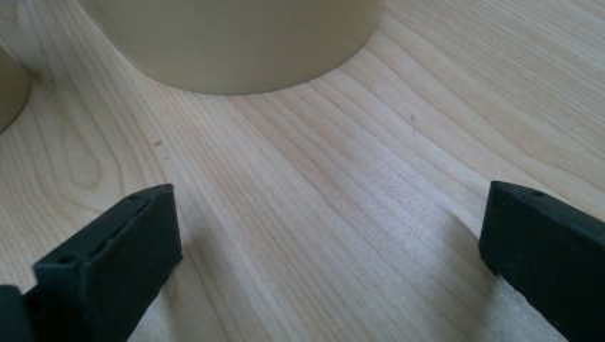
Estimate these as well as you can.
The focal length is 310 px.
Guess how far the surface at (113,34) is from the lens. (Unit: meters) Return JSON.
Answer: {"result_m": 0.112}
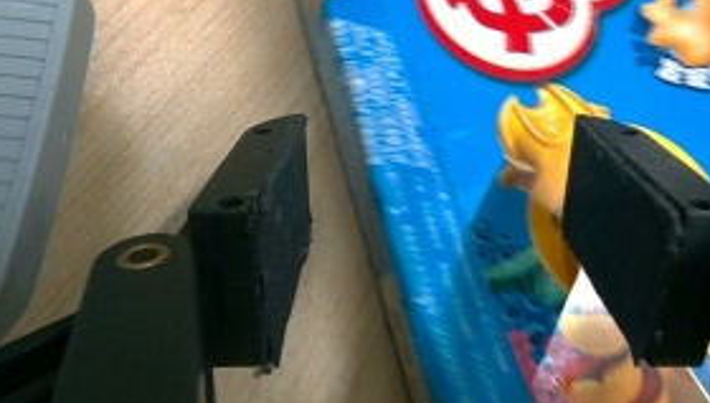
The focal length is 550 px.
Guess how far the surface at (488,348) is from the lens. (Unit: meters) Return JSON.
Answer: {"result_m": 0.088}
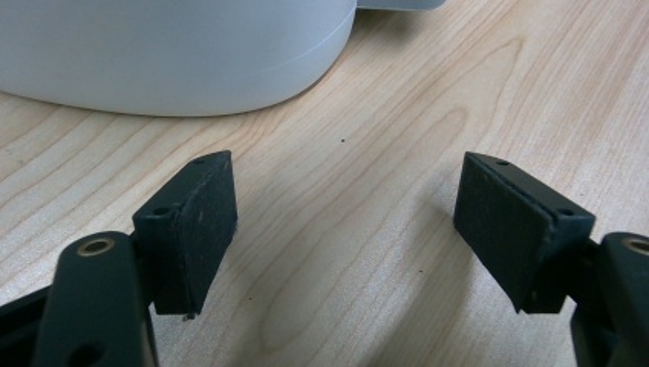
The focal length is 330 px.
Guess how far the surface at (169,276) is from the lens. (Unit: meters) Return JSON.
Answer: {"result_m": 0.064}
